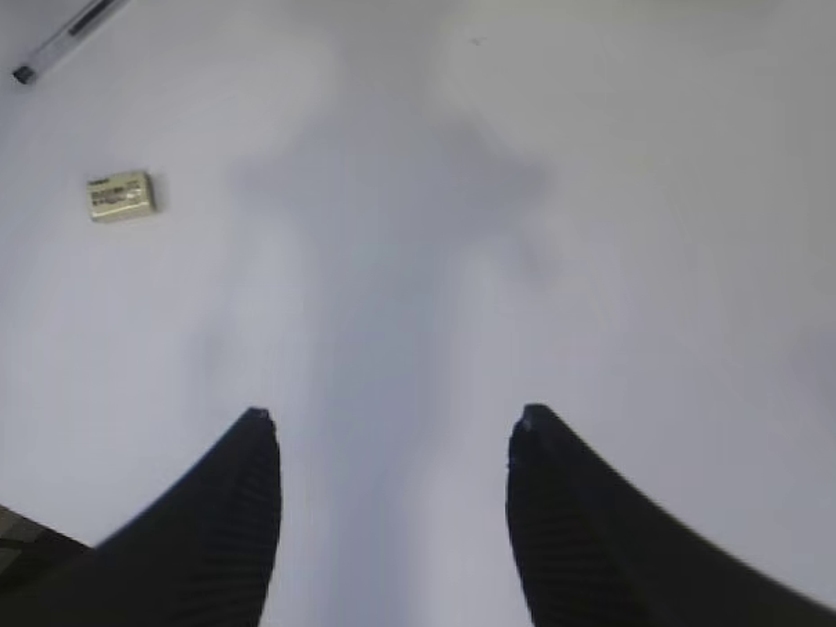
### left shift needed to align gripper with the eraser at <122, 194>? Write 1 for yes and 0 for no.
1

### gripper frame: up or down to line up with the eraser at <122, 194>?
Down.

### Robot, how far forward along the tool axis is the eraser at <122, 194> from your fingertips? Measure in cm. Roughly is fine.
Roughly 26 centimetres.

